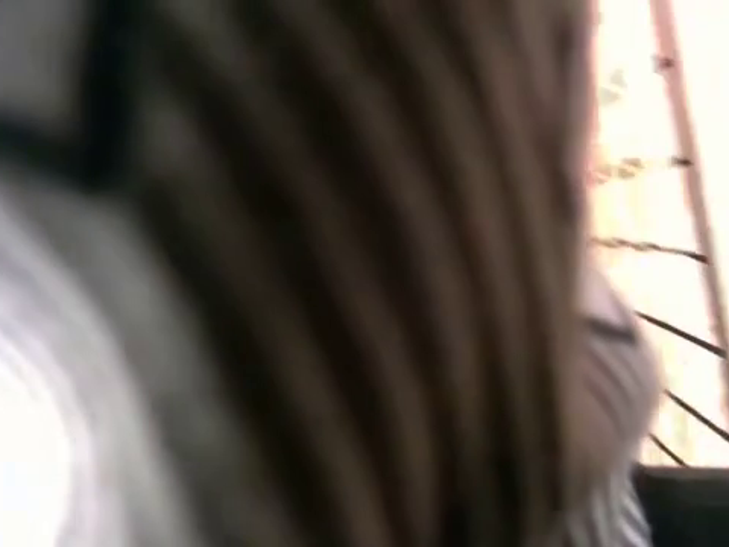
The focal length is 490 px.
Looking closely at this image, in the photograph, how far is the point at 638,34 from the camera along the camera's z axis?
236 millimetres

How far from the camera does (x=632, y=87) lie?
0.241 meters

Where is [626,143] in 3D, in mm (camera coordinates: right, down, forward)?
(133, -66, 246)

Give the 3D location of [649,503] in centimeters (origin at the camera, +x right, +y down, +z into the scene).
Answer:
(2.0, 1.6, 3.4)

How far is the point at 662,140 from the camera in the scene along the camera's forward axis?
0.792ft

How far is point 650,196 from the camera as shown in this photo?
247mm

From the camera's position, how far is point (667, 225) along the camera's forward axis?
0.811 feet

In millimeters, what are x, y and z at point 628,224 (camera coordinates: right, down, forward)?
(137, -26, 252)

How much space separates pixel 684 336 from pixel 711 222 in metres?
0.060

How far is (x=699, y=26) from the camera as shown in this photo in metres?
0.229

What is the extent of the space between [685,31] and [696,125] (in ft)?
0.146

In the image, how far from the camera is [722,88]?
231 mm

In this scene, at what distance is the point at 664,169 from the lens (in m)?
0.243

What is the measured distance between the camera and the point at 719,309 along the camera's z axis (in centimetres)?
24.6
